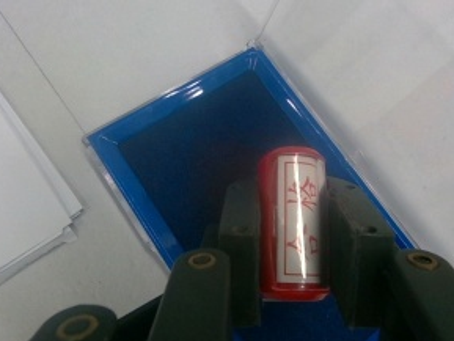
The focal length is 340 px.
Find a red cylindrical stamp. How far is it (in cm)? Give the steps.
Pixel: (291, 167)
Edges: (292, 146), (294, 299)
Span in pixels = √((294 − 292)² + (299 − 146)²) = 153 px
Physical span ≈ 4.1 cm
Distance from the camera = focal length × physical span / span in pixels = 340 × 4.1 / 153 = 9.1 cm
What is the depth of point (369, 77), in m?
0.173
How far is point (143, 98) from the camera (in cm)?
15.7
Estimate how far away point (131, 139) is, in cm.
13.6
